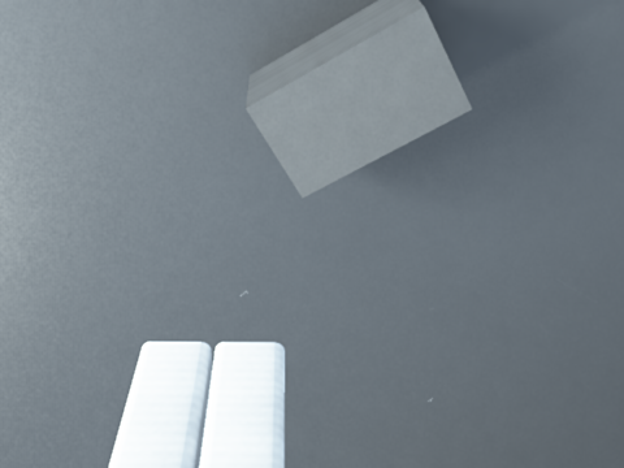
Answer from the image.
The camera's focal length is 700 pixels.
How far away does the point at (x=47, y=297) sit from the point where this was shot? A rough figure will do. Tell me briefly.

The point at (x=47, y=297) lies at roughly 0.28 m from the camera.

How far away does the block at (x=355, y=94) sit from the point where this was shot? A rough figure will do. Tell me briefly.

The block at (x=355, y=94) lies at roughly 0.21 m from the camera.

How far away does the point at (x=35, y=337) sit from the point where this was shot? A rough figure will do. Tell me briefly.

The point at (x=35, y=337) lies at roughly 0.29 m from the camera.

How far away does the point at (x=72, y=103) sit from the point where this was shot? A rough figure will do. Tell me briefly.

The point at (x=72, y=103) lies at roughly 0.24 m from the camera.

